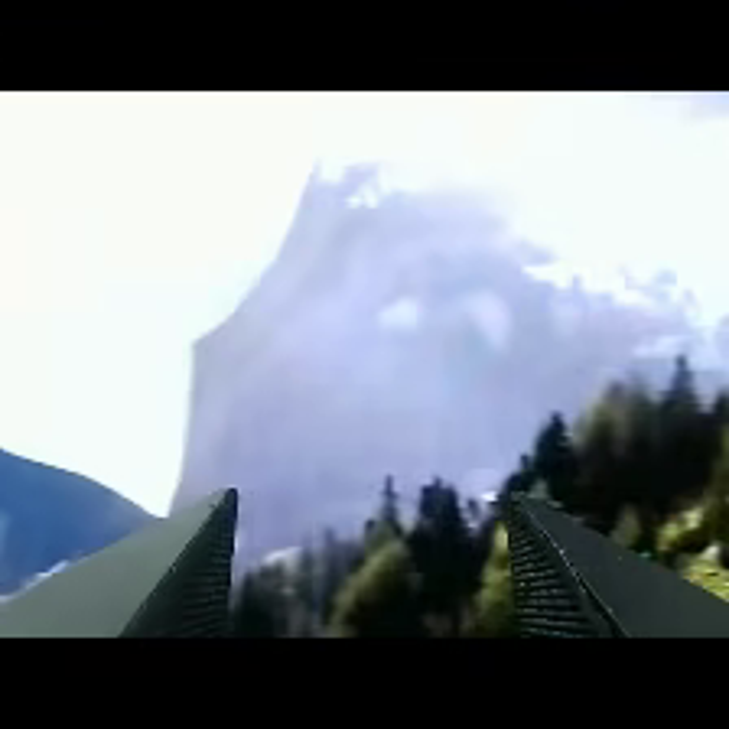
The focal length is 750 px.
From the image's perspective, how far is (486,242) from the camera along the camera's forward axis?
404 mm

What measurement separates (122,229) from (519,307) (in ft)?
0.72

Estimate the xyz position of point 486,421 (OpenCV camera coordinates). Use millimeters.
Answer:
(87, 9, 388)

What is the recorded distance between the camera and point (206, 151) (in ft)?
1.34

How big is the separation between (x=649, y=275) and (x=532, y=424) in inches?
3.75

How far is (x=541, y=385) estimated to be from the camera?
0.39m

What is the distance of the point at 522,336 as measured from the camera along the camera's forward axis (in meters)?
0.39

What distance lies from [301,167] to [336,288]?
0.226 ft

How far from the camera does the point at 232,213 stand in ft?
1.34

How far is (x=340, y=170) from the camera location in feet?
1.36

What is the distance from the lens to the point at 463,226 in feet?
1.34

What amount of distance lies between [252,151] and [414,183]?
9.1 centimetres

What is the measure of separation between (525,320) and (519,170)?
3.18 inches

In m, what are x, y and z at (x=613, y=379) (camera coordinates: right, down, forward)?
(0.149, -0.013, 0.376)

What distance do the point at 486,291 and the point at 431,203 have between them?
0.06 m

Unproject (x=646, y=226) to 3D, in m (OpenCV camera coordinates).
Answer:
(0.166, -0.091, 0.380)

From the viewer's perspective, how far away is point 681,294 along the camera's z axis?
371 mm

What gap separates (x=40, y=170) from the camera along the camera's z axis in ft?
1.35
